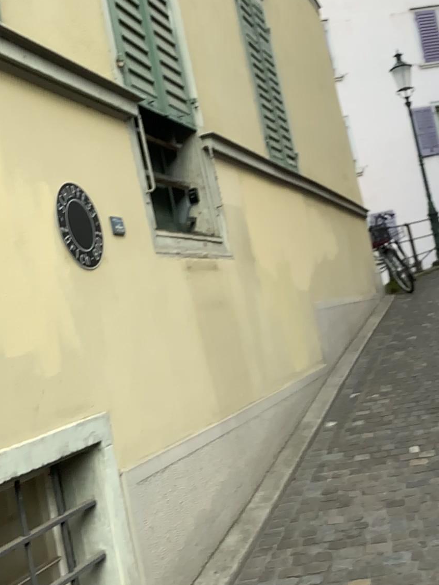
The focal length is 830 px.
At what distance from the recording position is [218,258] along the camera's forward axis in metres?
4.69

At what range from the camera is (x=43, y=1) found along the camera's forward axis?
340 cm

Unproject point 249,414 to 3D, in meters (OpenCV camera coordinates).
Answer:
(0.17, 0.67, 4.65)

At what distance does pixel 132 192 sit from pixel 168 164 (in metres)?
0.87

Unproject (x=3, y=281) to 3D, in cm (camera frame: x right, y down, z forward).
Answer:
(-69, -4, 272)

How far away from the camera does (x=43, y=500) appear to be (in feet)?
9.82

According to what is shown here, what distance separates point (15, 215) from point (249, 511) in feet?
6.67

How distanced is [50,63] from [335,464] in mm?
2618

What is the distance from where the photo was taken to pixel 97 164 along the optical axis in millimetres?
3567

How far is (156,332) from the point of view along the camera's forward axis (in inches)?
147

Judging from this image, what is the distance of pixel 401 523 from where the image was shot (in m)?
3.63

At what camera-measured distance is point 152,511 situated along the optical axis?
10.8ft

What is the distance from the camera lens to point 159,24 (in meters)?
4.92

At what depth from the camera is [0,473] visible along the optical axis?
8.07ft

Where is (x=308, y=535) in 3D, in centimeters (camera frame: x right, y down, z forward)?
(39, 107, 374)
